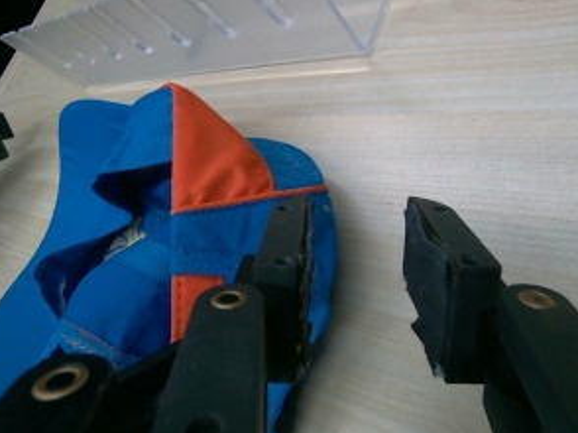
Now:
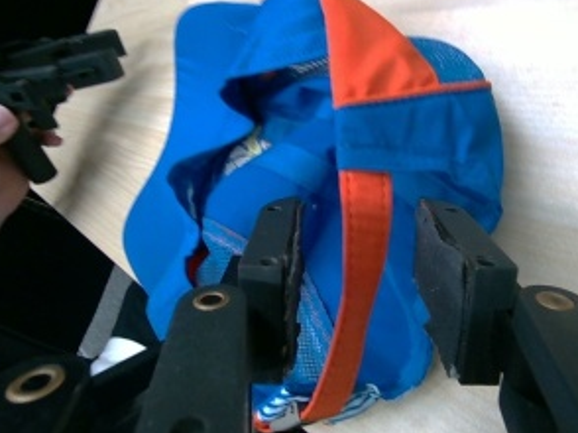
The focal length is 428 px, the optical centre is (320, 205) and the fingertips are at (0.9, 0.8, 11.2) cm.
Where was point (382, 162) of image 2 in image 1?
[215, 265]
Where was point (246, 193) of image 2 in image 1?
[106, 291]
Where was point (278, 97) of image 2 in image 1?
[156, 190]
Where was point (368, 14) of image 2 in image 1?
[217, 124]
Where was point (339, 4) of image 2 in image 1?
[188, 115]
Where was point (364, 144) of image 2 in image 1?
[198, 249]
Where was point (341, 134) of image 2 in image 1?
[175, 240]
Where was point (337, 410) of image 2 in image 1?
out of view
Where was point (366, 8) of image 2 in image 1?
[217, 118]
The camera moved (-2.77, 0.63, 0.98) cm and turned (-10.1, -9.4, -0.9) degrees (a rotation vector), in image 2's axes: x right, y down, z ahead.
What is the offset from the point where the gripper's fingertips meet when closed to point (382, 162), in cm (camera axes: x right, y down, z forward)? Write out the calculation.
In image 1: (215, 265)
Lens distortion: small
With the camera's turn undone = (215, 265) rotated by (10.1, 9.4, 0.9) degrees = (288, 187)
Disparity in x = 288 - 382 = -94 px
Pixels from centre = 288 - 320 = -32 px
Depth = (focal length × move right - pixels from centre × move ahead) / disparity = (428 × (-2.77) - (-32) × 0.98) / (-94) = (-1185.56 - (-31.36)) / (-94) = -1154.2 / (-94) = 12.3 cm
Right of the camera = (x - centre x) × depth / focal length = (382 - 320) × 12.3 / 428 = 1.8 cm
Down from the camera = (y - centre y) × depth / focal length = (162 - 205) × 12.3 / 428 = -1.2 cm
From the fingertips = (right, down, depth) - fingertips = (1.8, -1.2, 12.3) - (0.9, 0.8, 11.2) = (0.9, -2.0, 1.1) cm
Is that point where the fingertips would close? no
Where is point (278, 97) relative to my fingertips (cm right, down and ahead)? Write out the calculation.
In image 1: (156, 190)
Lens distortion: small
With the camera's turn undone = (156, 190) rotated by (10.1, 9.4, 0.9) degrees = (231, 114)
Disparity in x = 231 - 278 = -47 px
Pixels from centre = 231 - 320 = -89 px
Depth = (focal length × move right - pixels from centre × move ahead) / disparity = (428 × (-2.77) - (-89) × 0.98) / (-47) = (-1185.56 - (-87.22)) / (-47) = -1098.34 / (-47) = 23.4 cm
Right of the camera = (x - centre x) × depth / focal length = (278 - 320) × 23.4 / 428 = -2.3 cm
Down from the camera = (y - centre y) × depth / focal length = (97 - 205) × 23.4 / 428 = -5.9 cm
From the fingertips = (right, down, depth) - fingertips = (-2.3, -5.9, 23.4) - (0.9, 0.8, 11.2) = (-3.2, -6.7, 12.2) cm
Is that point where the fingertips would close? no
